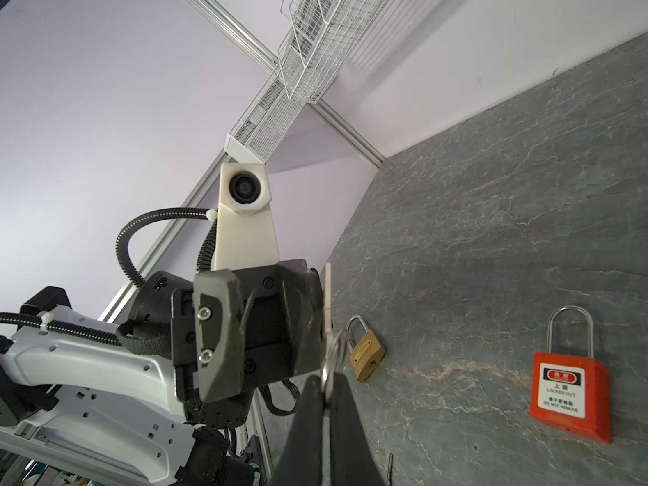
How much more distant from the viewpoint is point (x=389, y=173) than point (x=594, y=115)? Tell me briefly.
Looks like 17.4 inches.
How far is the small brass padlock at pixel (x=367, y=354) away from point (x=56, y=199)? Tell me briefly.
The distance is about 30.0 inches.
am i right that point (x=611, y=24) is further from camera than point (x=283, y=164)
No.
